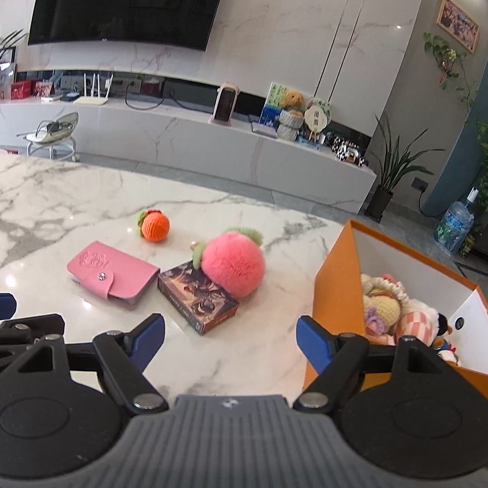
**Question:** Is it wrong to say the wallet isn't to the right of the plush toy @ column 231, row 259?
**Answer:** no

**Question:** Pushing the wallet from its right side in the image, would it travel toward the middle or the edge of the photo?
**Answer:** the edge

